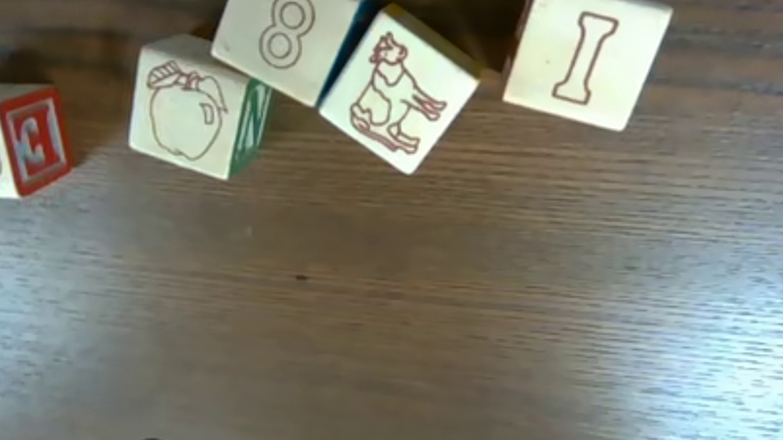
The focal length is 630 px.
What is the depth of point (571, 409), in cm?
22.2
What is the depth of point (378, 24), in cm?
15.3
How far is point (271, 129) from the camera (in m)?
0.201
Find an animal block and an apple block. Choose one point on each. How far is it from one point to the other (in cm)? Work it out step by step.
Animal block: pixel (400, 90), depth ≈ 15.9 cm
Apple block: pixel (195, 106), depth ≈ 17.1 cm
Difference across the image ≈ 5.4 cm
Depth difference = 17.1 - 15.9 = 1.2 cm
Total distance = sqrt(difference across the image^2 + depth difference^2) = sqrt(5.4^2 + 1.2^2) = 5.5 cm
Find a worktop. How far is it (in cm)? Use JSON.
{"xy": [359, 324], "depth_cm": 22.4}
